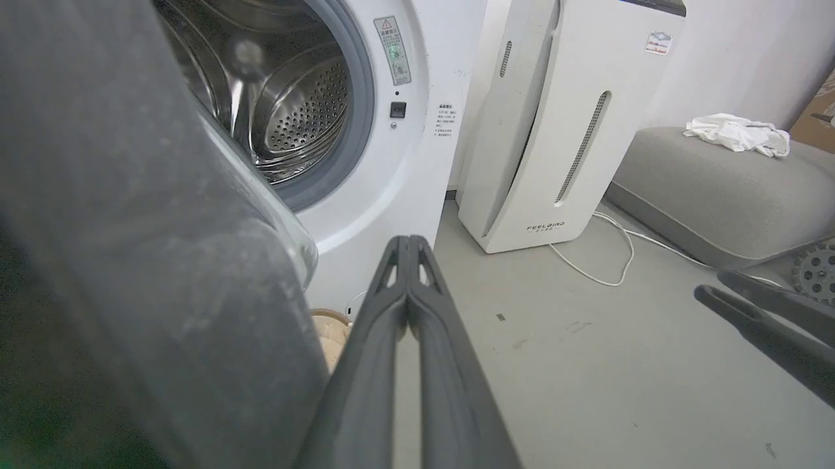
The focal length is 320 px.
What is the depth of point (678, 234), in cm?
115.0
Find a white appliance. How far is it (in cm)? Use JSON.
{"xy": [587, 47], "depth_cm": 64.5}
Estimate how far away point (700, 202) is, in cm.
106.8
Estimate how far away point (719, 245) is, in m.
1.037
